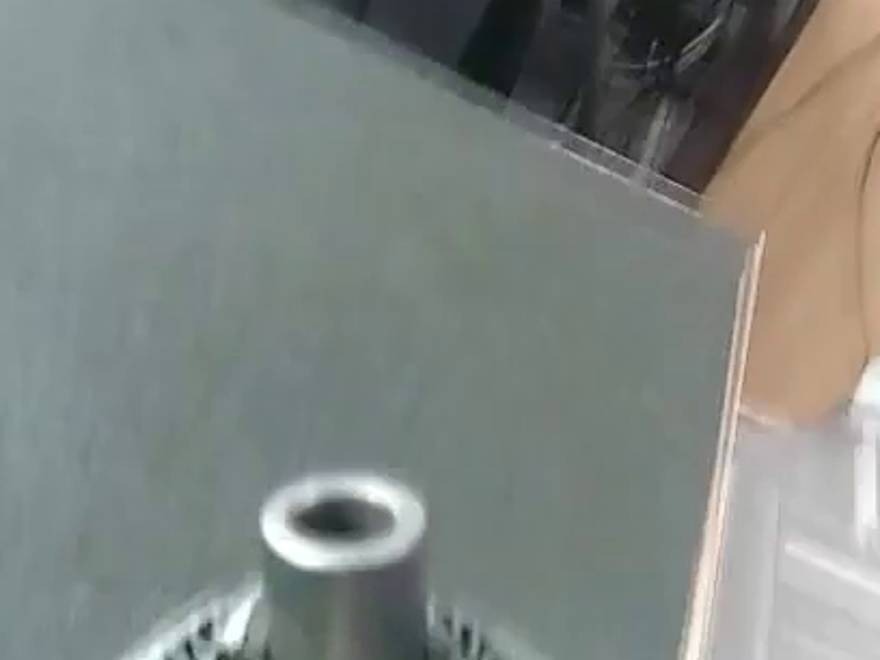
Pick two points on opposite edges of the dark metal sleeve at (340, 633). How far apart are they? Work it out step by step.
Actual size ≈ 1.9 cm
Endpoints: (267, 632), (427, 635)
Apparent size = sqrt((427 - 267)^2 + (635 - 632)^2) = 160 px
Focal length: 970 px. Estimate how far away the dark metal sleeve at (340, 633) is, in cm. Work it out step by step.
Distance = focal length * actual size / apparent size = 970 * 1.9 / 160 = 11.5 cm
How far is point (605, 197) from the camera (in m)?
0.39
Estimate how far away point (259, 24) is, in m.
0.38
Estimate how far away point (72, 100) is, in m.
0.32
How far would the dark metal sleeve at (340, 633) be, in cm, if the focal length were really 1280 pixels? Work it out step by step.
Distance = focal length * actual size / apparent size = 1280 * 1.9 / 160 = 15.2 cm
